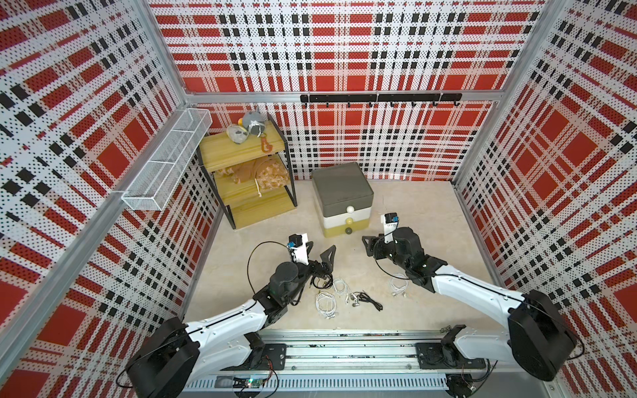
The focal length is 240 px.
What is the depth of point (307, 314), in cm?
84.0
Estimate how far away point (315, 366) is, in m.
0.740
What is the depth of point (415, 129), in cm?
105.6
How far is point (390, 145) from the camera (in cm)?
114.3
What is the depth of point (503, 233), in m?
0.958
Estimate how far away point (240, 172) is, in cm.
91.4
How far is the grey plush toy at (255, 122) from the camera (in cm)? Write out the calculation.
Real span ≈ 8.9 cm
Edge pixels: (248, 112), (262, 133)
Span in pixels = sqrt((262 - 248)^2 + (133 - 112)^2) = 25 px
Distance from the camera = focal length * real span / span in pixels = 240 * 8.9 / 25 = 85.4 cm
